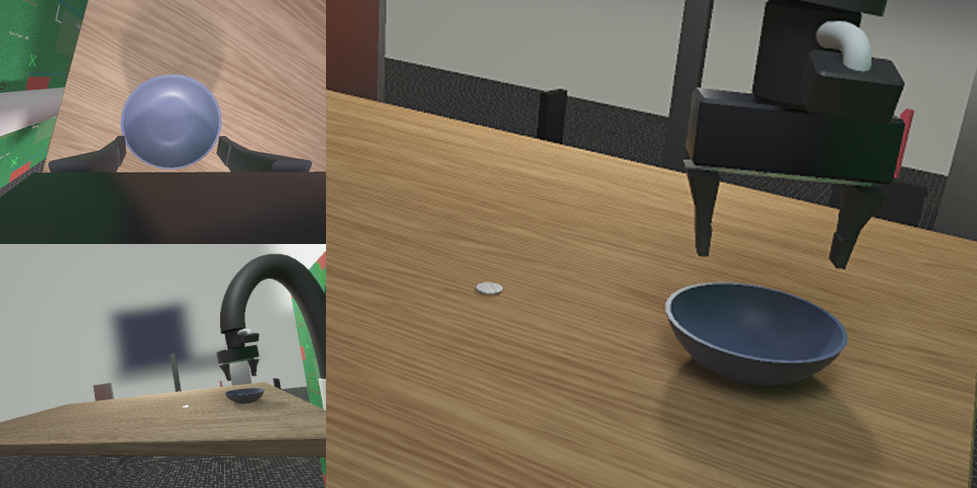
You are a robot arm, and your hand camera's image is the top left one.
1. Report the depth value at the spot at (150, 44).
Relative to the camera, the spot at (150, 44) sits at a depth of 15.6 centimetres.
2. How much is the distance from the bowl near (170, 121) to the spot at (205, 162)?
The spot at (205, 162) lies at a distance from the bowl near (170, 121) of about 8.8 centimetres.
3. Does the spot at (84, 34) appear closer to the camera than the spot at (205, 162) in this picture? Yes or no?
yes
4. Camera-to-bowl near (170, 121) range?
Looking through the camera, the bowl near (170, 121) is about 18.1 centimetres away.
5. how far is it the spot at (322, 47) to the spot at (87, 135)
distance from the spot at (322, 47) to the spot at (87, 135) is roughly 31.7 centimetres
6. Estimate the camera's range to the spot at (87, 135).
In this image, the depth of the spot at (87, 135) is roughly 19.2 centimetres.
7. Which one is more in the foreground, the spot at (210, 63) or the spot at (273, 152)?
Of the two, the spot at (210, 63) and the spot at (273, 152), the one nearest the camera is the spot at (210, 63).
